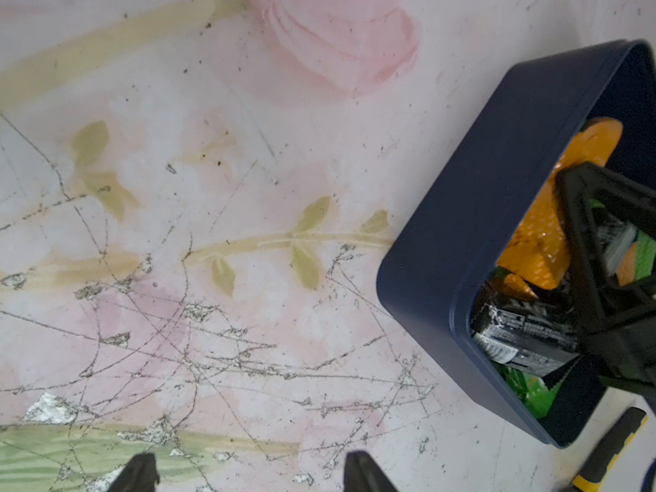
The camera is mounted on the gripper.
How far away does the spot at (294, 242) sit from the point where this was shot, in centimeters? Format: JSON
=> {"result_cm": 20.1}
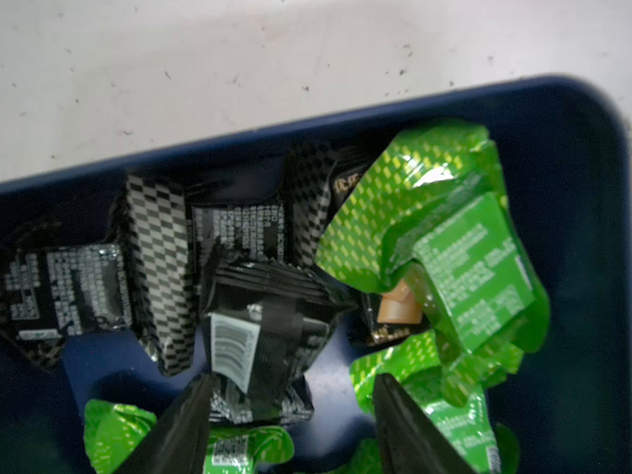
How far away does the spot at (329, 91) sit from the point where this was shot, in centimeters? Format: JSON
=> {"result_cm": 11.3}
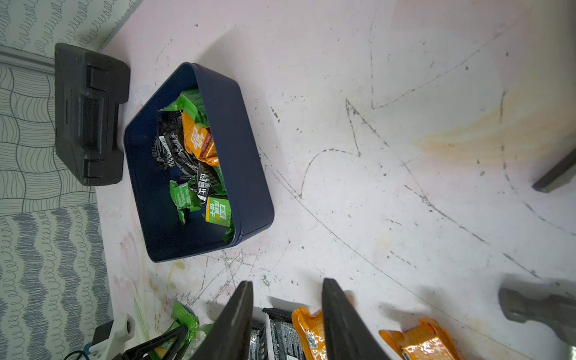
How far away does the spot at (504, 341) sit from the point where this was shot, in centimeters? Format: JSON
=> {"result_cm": 14.1}
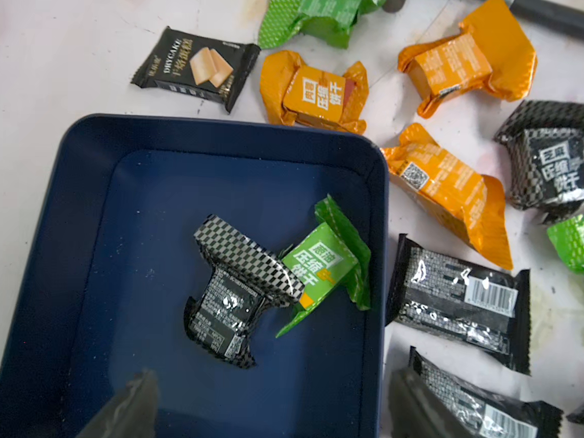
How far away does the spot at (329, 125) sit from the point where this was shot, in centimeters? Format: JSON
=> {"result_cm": 22.7}
